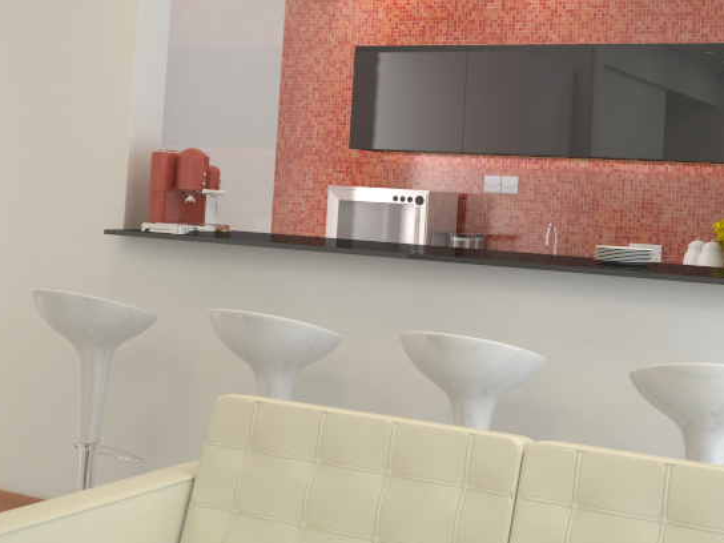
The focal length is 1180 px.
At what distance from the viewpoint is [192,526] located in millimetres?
2762

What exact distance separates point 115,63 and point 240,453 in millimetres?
2534

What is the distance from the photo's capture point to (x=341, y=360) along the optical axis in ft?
14.2

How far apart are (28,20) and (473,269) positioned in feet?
7.66

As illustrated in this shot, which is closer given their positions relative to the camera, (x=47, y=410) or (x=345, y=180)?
(x=47, y=410)

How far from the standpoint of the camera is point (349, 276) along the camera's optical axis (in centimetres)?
429

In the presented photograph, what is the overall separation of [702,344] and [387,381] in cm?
114

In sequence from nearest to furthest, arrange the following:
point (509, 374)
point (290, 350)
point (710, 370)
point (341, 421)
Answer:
1. point (341, 421)
2. point (710, 370)
3. point (509, 374)
4. point (290, 350)

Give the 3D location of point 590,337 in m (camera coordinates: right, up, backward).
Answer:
(0.74, -0.22, -3.82)

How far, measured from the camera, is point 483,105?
276 inches

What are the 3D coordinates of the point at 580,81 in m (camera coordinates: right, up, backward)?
(1.27, 1.09, -6.69)

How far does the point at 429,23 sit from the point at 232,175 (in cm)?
247

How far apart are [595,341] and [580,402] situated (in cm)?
21

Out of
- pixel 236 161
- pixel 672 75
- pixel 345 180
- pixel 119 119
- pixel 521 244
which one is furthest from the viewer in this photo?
pixel 345 180

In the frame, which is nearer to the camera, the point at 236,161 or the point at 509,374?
the point at 509,374

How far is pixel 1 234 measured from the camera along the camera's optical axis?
17.0 feet

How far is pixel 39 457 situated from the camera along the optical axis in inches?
200

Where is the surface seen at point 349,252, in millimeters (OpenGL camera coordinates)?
(-43, 69, -4159)

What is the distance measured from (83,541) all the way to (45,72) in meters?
2.97

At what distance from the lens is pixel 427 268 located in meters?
4.12

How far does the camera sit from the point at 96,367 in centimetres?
440

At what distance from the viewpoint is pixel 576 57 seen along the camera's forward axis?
6.70 metres

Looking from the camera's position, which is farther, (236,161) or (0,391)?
(236,161)
